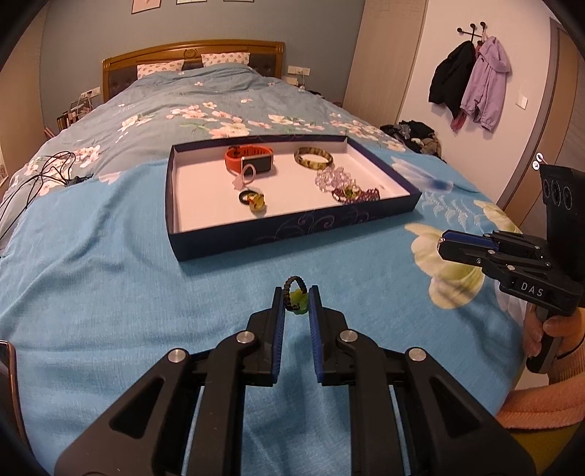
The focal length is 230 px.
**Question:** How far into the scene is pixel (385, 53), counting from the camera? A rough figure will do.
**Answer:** Pixel (385, 53) sits about 154 cm away.

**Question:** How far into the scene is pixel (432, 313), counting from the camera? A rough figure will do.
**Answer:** Pixel (432, 313) sits about 17 cm away.

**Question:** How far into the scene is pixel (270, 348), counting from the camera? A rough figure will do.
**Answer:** Pixel (270, 348) sits about 8 cm away.

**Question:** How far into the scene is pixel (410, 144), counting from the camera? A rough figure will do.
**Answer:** Pixel (410, 144) sits about 143 cm away.

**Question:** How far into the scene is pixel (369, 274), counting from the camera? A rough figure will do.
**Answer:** Pixel (369, 274) sits about 20 cm away.

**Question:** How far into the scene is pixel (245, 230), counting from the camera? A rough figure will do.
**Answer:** Pixel (245, 230) sits about 18 cm away.

